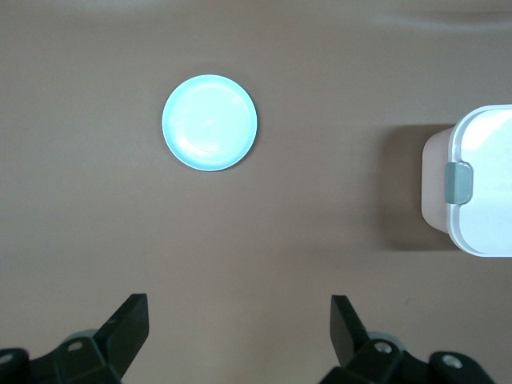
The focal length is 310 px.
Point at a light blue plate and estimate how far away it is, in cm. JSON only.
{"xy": [209, 118], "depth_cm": 61.6}
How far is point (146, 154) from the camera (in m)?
0.62
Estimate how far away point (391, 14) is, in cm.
60.8
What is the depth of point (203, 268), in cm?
64.0
